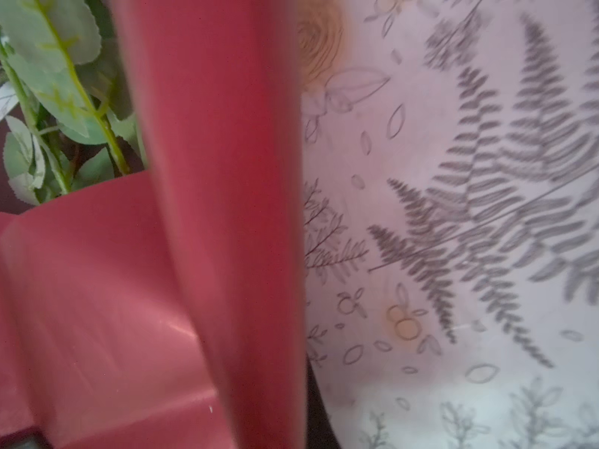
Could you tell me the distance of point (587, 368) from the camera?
8.5cm

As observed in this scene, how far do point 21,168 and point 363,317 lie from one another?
0.196m

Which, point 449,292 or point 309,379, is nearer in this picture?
point 309,379

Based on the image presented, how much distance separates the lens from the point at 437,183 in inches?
3.83

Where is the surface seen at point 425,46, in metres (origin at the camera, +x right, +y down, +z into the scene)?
(0.048, -0.065, 0.098)

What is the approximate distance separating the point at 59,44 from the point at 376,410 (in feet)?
0.622

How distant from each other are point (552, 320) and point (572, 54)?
0.272ft

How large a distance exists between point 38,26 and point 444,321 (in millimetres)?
192

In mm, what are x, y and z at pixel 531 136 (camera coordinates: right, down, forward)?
(79, -28, 88)

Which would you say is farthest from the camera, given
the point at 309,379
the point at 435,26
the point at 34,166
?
the point at 34,166

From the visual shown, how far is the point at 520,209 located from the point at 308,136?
83 millimetres

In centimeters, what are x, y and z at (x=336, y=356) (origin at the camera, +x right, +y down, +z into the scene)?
(1.6, 5.3, 11.0)

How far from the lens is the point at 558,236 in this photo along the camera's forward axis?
0.283 feet

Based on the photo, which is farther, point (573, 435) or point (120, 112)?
point (120, 112)

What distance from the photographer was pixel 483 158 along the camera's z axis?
0.303 feet

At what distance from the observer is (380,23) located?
103 mm

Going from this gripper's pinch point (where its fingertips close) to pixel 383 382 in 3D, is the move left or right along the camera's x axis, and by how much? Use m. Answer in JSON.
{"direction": "right", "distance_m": 0.038}

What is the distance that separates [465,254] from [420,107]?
0.055m

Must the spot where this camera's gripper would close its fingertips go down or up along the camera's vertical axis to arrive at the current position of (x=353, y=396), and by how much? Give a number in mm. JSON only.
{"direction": "down", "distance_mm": 19}

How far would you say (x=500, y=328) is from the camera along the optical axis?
0.092m

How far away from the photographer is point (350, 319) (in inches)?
4.26

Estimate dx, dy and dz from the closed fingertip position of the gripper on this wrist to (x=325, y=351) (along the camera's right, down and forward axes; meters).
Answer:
(0.015, 0.003, 0.016)

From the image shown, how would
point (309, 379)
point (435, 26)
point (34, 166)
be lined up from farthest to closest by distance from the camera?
point (34, 166), point (435, 26), point (309, 379)

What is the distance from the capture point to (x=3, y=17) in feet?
0.318

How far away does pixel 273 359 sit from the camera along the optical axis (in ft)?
0.253

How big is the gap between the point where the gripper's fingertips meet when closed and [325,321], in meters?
0.023

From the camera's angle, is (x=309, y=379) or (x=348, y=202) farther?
(x=348, y=202)
